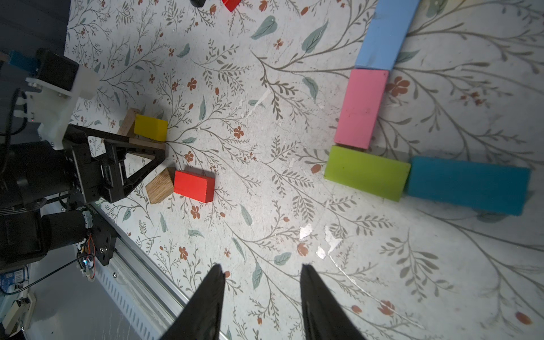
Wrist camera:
### How wide is the red block at (193,186), so I know how far to open the claw?
1: 56 millimetres
2: 18 millimetres
3: 32 millimetres
3

### I'm wondering whether the yellow block at (150,126) is less wide than 10 millimetres.
1: No
2: Yes
1

### How far does the red block at (193,186) sit from the yellow block at (150,126)?
1: 34 millimetres
2: 120 millimetres
3: 79 millimetres
4: 52 millimetres
2

### Which sits further from the lens, the red block at (193,186) or the wooden block at (367,80)?
1: the red block
2: the wooden block
1

